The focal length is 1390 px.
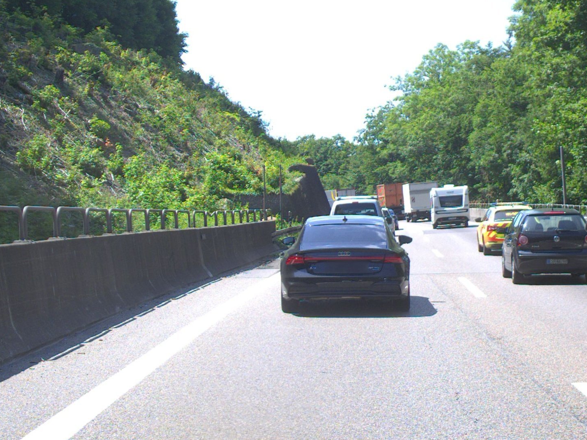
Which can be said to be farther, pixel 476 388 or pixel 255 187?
pixel 255 187

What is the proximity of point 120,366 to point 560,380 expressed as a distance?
14.2 ft

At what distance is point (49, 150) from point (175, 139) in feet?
61.6

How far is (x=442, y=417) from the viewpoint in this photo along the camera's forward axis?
33.5 ft

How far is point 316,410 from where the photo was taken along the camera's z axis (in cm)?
1060

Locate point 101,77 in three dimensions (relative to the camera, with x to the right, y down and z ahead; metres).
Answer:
(-10.08, -7.42, 73.15)

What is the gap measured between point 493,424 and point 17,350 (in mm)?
5553

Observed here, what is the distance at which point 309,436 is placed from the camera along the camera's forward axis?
9.52 m

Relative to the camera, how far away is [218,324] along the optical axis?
61.7 feet

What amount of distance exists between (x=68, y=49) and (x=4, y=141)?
18.9 metres

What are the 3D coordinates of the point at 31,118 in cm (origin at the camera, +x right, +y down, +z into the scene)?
(-1110, -426, 5938)

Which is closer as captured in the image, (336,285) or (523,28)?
(336,285)

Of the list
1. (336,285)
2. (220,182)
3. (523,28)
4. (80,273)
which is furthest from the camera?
(523,28)

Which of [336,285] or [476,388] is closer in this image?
[476,388]

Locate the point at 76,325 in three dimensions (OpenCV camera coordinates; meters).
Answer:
(-2.56, 1.24, 16.50)

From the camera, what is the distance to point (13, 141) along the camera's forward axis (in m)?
54.8

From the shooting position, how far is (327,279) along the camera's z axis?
19083 mm

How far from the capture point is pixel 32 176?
1996 inches

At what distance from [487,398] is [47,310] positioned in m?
6.12

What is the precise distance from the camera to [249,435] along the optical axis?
9.42 m

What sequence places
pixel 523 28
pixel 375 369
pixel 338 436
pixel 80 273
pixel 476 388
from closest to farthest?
1. pixel 338 436
2. pixel 476 388
3. pixel 375 369
4. pixel 80 273
5. pixel 523 28

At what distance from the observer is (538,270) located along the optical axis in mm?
26018

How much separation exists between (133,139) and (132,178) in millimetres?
6642
